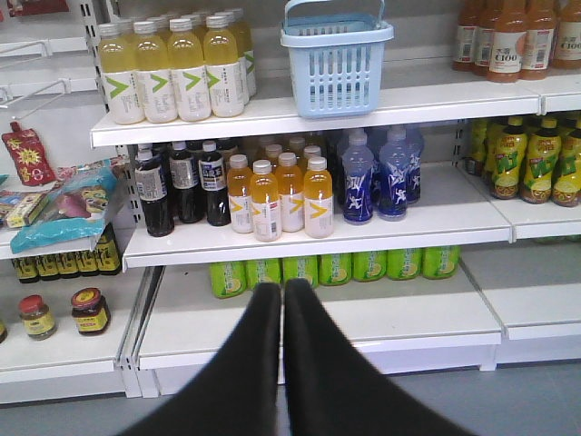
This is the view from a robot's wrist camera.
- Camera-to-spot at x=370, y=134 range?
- About 105 centimeters
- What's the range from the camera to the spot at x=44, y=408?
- About 115 centimeters
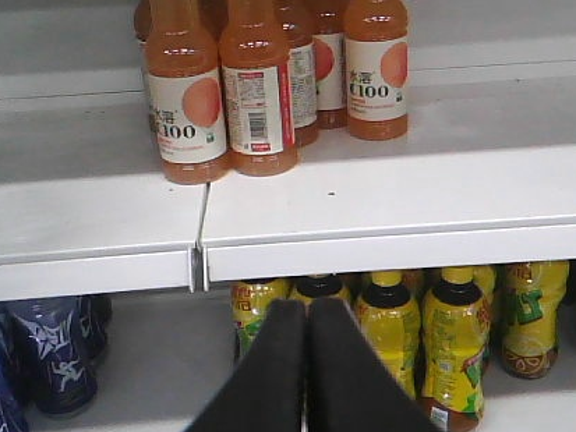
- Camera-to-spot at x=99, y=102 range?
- About 84 centimeters
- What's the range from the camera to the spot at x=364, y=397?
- About 9 centimeters
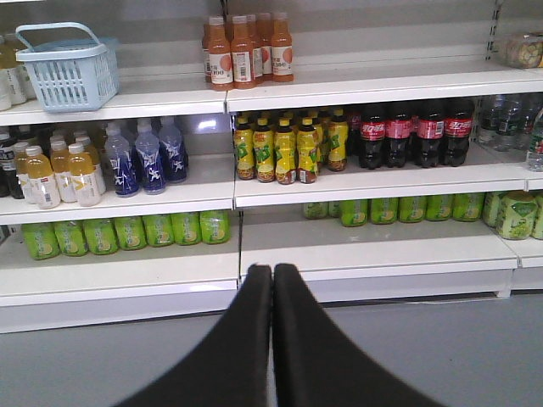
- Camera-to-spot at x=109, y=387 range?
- About 117 centimeters
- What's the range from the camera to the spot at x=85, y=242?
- About 148 centimeters
